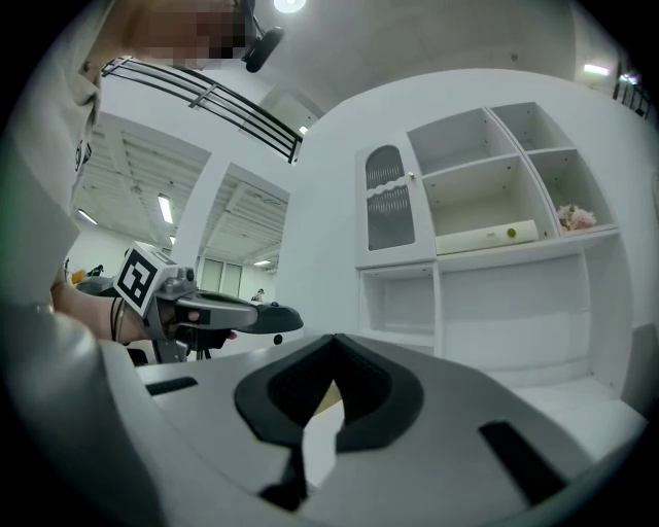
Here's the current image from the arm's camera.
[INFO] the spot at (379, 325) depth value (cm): 64.4
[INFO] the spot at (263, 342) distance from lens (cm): 62.2
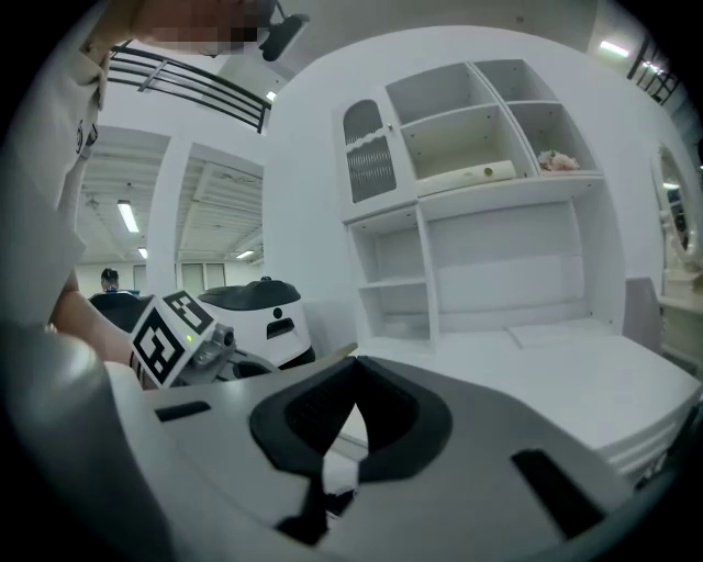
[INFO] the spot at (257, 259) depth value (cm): 488.8
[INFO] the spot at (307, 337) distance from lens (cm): 87.6
